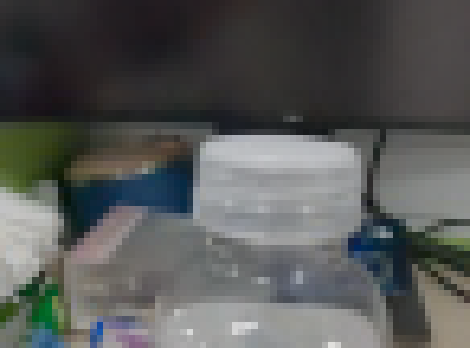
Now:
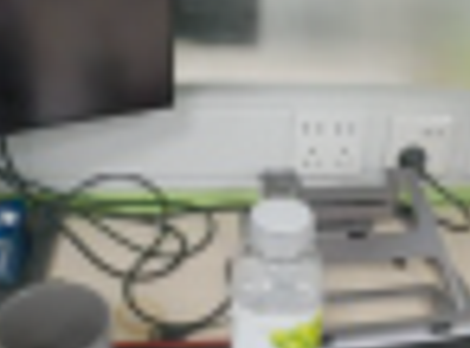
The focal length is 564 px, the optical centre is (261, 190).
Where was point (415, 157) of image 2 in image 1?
out of view
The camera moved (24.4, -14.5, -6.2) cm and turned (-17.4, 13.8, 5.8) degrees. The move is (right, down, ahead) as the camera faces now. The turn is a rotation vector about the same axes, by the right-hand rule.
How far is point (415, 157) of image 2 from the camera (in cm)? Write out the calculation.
In image 1: out of view, so can't triangulate
Depth ~ 64.3 cm
